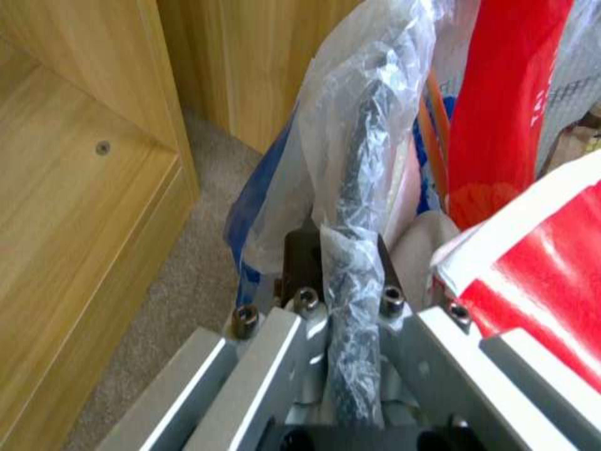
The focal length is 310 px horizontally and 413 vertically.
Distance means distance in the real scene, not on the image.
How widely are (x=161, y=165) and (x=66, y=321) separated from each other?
0.14 m

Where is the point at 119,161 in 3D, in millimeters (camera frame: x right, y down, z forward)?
(-189, -52, 319)

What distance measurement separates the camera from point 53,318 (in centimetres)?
26.1

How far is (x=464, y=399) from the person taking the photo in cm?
7.1

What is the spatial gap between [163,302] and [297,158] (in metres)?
0.30

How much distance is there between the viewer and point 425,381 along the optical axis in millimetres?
86

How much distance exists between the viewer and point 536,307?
0.378 ft

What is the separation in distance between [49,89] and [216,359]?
389 mm

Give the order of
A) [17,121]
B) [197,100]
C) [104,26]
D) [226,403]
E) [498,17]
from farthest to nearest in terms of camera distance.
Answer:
[197,100] → [17,121] → [104,26] → [498,17] → [226,403]

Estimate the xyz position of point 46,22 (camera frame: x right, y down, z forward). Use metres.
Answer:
(-0.236, -0.144, 0.282)

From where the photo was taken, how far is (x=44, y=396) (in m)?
0.26

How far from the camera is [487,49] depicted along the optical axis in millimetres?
124

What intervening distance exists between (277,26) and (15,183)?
28.0 cm

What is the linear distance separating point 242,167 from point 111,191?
0.18 meters

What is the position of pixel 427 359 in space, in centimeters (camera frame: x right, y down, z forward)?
(3.5, 2.7, 8.4)

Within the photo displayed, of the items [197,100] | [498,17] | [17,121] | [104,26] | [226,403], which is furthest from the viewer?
[197,100]

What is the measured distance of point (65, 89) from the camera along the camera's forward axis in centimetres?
33.8

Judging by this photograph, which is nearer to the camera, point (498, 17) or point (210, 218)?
point (498, 17)

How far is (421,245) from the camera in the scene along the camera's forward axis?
147 mm

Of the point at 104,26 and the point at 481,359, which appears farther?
the point at 104,26

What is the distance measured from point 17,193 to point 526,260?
0.40 metres

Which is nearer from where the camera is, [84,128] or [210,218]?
[84,128]

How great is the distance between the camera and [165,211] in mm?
346
